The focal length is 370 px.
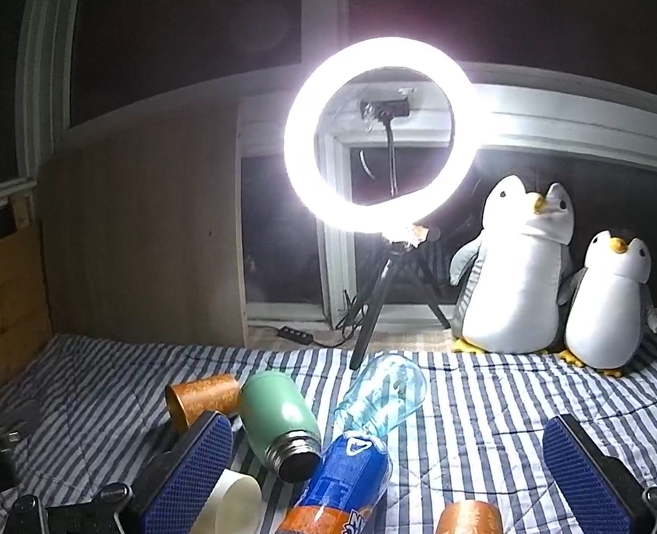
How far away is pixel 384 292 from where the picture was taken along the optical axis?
0.563 metres

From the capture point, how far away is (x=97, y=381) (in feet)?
1.791

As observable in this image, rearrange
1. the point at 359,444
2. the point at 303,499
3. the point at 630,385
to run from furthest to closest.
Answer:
the point at 630,385 > the point at 359,444 > the point at 303,499

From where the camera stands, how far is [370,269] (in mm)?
687

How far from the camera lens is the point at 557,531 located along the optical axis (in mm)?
229

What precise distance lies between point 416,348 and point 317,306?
227mm

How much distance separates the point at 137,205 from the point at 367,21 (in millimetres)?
519

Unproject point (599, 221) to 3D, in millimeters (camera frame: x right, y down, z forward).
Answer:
(495, -100, 561)

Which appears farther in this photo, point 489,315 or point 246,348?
point 246,348

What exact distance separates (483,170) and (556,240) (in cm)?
17.1

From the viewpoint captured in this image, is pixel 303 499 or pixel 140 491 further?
pixel 303 499

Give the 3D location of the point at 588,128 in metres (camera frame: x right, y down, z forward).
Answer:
(0.409, -0.242, 0.472)

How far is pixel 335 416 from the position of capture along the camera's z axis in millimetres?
390

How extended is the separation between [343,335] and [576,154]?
0.508 m

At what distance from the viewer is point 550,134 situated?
0.496 metres

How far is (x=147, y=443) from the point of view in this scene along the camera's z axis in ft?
1.341

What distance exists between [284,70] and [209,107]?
138 mm

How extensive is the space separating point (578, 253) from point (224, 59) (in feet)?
2.306

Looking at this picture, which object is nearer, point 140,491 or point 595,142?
point 140,491

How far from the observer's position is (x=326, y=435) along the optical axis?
0.412 meters

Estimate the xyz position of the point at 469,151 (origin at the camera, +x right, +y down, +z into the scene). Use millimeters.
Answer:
(187, -162, 470)

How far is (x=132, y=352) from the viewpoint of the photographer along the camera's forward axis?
0.629 meters

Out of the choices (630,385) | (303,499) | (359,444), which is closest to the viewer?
(303,499)
